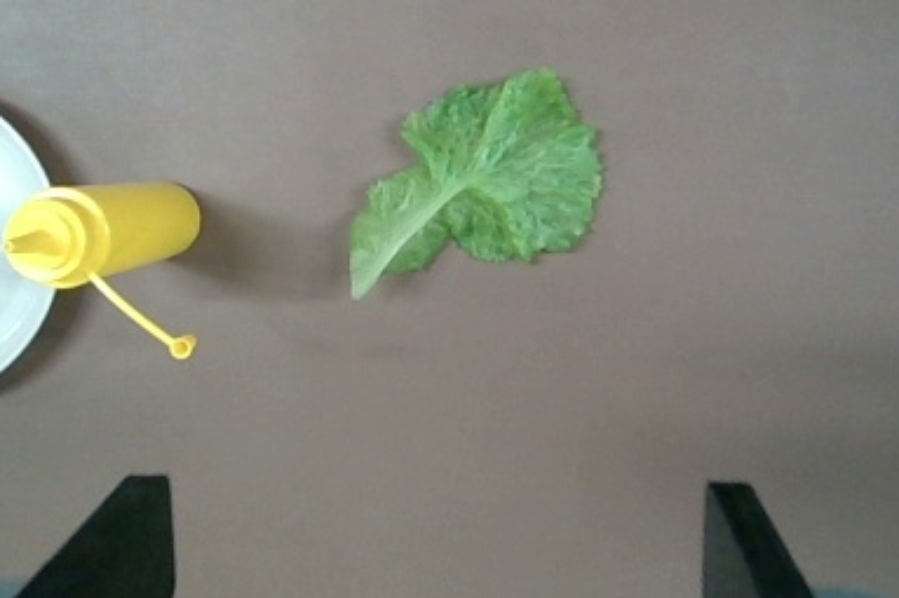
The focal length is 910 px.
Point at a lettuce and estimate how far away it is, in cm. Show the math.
Position in the image: (482, 181)
Edges: (367, 200), (599, 151)
Span in pixels = √((599 − 367)² + (200 − 151)²) = 237 px
Actual span ≈ 14.4 cm
Distance from the camera = focal length × actual span / span in pixels = 910 × 14.4 / 237 = 55.3 cm
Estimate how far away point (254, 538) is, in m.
0.570
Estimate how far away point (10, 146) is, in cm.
54.3
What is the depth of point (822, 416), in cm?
56.9
